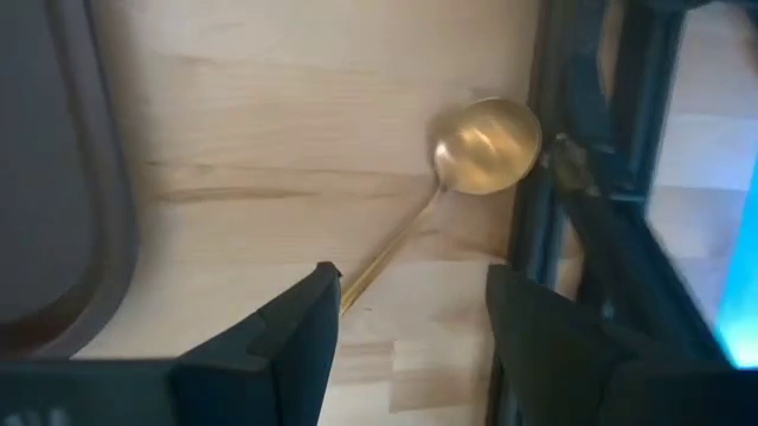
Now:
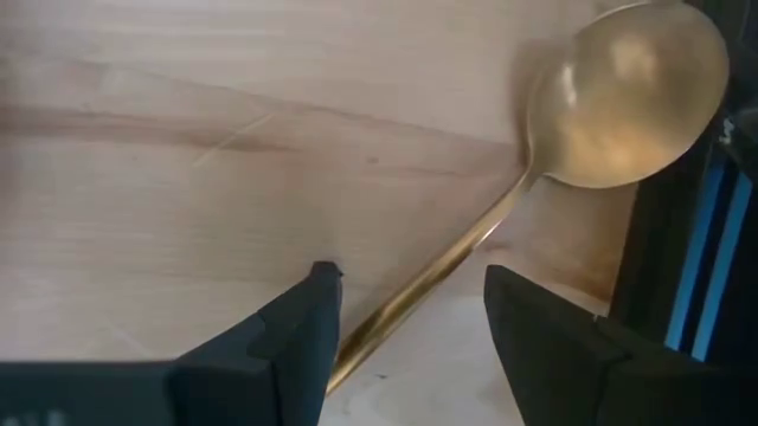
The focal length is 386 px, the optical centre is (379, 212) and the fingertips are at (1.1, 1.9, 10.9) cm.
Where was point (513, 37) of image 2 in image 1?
[426, 113]
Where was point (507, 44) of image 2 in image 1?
[422, 117]
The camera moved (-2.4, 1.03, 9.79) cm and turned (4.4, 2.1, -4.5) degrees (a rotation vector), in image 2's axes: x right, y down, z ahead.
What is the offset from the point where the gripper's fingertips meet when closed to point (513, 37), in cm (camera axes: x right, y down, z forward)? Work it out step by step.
Match in image 1: (426, 113)
Lens distortion: small
Corrected for the turn = (426, 113) rotated by (-4.4, -2.1, 4.5) degrees = (417, 148)
Disparity in y = 148 - 37 = 111 px
Pixels from centre = 148 - 212 = -64 px
Depth = (focal length * move down - pixels from centre * move ahead) / disparity = (386 * 1.03 - (-64) * 9.79) / 111 = (397.58 - (-626.56)) / 111 = 1024.14 / 111 = 9.2 cm
Right of the camera = (x - centre x) * depth / focal length = (513 - 379) * 9.2 / 386 = 3.2 cm
Down from the camera = (y - centre y) * depth / focal length = (37 - 212) * 9.2 / 386 = -4.2 cm
Offset = (right, down, depth) - fingertips = (3.2, -4.2, 9.2) - (1.1, 1.9, 10.9) = (2.1, -6.1, -1.7) cm
Between the fingers? no
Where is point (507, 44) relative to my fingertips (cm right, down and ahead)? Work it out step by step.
Match in image 1: (422, 117)
Lens distortion: small
Corrected for the turn = (422, 117) rotated by (-4.4, -2.1, 4.5) degrees = (413, 151)
Disparity in y = 151 - 44 = 107 px
Pixels from centre = 151 - 212 = -61 px
Depth = (focal length * move down - pixels from centre * move ahead) / disparity = (386 * 1.03 - (-61) * 9.79) / 107 = (397.58 - (-597.19)) / 107 = 994.77 / 107 = 9.3 cm
Right of the camera = (x - centre x) * depth / focal length = (507 - 379) * 9.3 / 386 = 3.1 cm
Down from the camera = (y - centre y) * depth / focal length = (44 - 212) * 9.3 / 386 = -4.0 cm
Offset = (right, down, depth) - fingertips = (3.1, -4.0, 9.3) - (1.1, 1.9, 10.9) = (2.0, -5.9, -1.6) cm
Between the fingers? no
